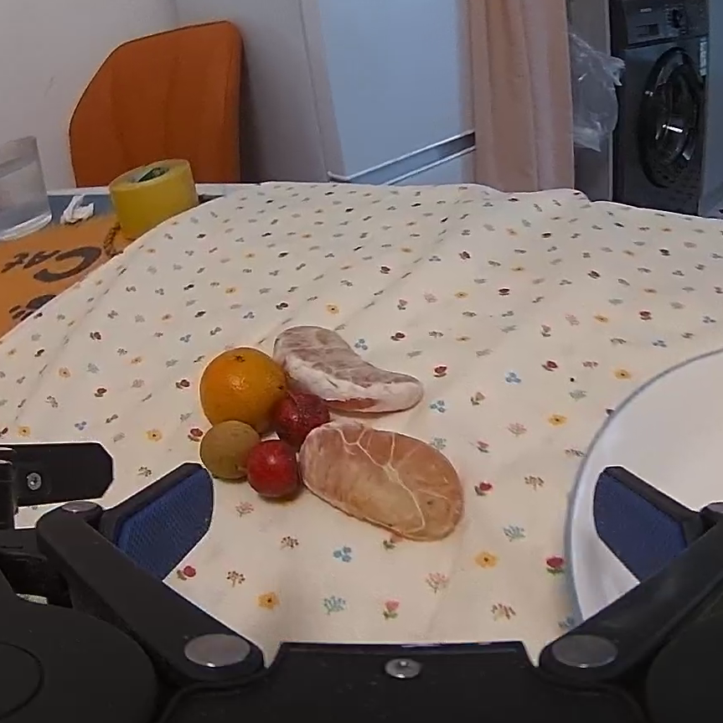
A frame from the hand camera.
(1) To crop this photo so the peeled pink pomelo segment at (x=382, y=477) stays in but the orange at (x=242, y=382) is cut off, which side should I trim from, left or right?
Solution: Left
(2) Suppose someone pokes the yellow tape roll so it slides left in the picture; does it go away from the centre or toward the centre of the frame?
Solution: Away from the centre
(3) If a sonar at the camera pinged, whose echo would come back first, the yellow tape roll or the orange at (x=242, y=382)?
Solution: The orange
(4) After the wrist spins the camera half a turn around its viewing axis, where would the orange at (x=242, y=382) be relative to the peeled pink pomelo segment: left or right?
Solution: Right
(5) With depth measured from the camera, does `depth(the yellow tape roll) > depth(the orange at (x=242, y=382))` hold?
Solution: Yes
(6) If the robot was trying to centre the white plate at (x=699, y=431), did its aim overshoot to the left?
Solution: Yes
